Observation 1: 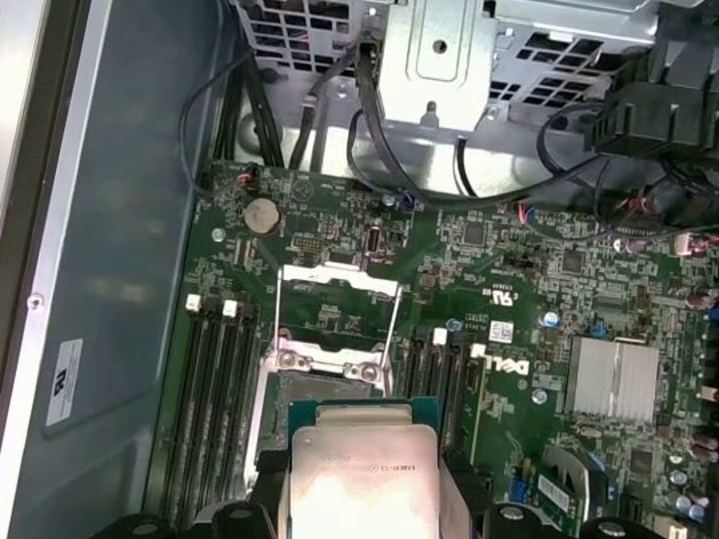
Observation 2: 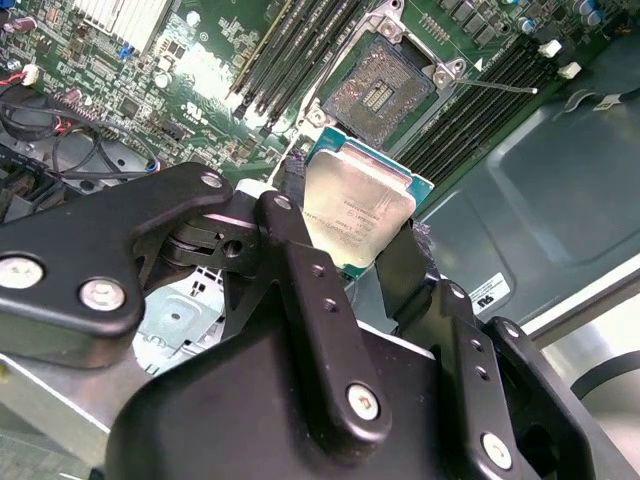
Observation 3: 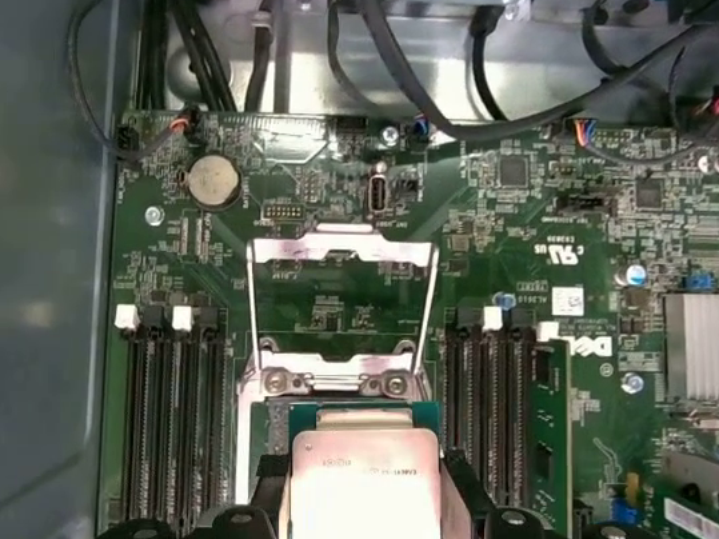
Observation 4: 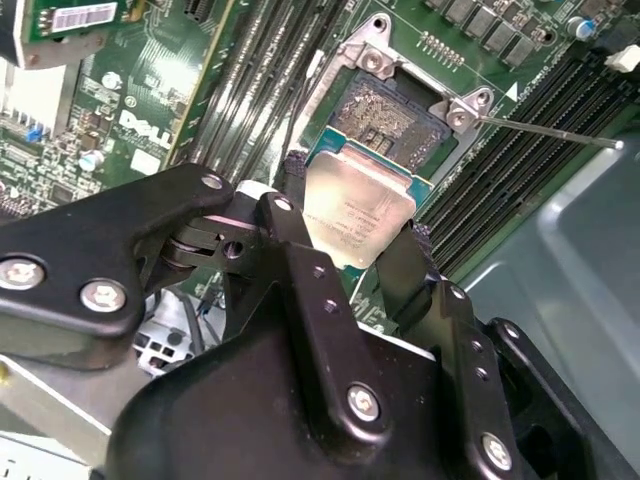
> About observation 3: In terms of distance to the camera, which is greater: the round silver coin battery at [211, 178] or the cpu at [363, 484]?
round silver coin battery
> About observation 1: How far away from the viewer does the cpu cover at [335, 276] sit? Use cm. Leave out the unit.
30.4
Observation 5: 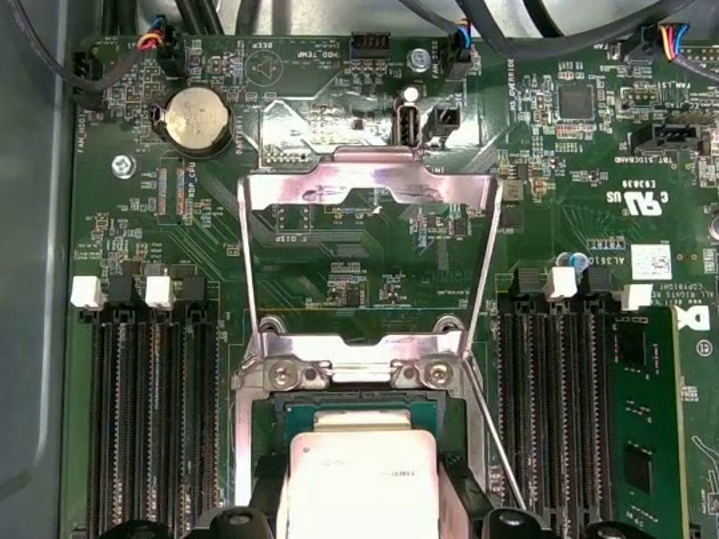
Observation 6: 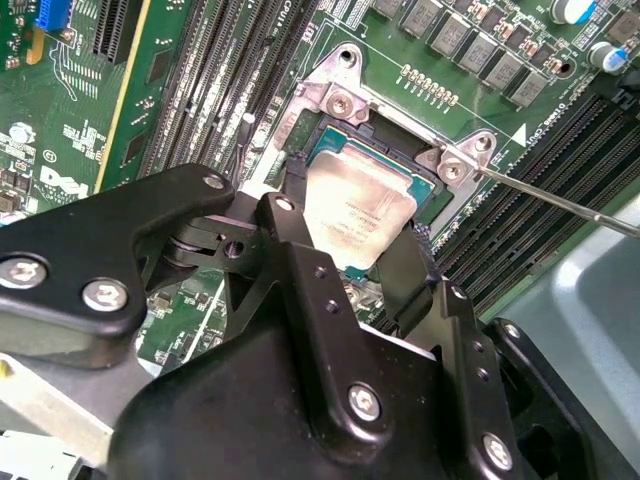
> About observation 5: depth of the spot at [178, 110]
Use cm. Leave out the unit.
16.0
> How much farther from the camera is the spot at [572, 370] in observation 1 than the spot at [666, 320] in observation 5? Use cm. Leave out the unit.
16.0
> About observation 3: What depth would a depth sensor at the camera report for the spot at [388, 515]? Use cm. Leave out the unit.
14.8
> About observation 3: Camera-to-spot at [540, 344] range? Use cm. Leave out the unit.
20.3
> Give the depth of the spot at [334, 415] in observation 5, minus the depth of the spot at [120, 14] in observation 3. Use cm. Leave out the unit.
-5.2
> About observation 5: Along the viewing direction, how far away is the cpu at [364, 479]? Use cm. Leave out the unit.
14.5
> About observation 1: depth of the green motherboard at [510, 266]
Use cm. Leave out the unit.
30.8
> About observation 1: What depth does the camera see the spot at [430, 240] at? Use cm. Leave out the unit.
30.8
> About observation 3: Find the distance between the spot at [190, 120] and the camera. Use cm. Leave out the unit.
19.5
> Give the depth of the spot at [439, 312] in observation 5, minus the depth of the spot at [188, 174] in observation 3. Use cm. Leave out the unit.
-3.7
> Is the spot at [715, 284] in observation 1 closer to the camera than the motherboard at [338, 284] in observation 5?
No
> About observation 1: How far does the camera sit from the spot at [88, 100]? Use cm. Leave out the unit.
15.7
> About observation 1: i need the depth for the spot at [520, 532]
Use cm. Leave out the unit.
10.4
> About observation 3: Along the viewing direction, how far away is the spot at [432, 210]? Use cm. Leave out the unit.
21.8
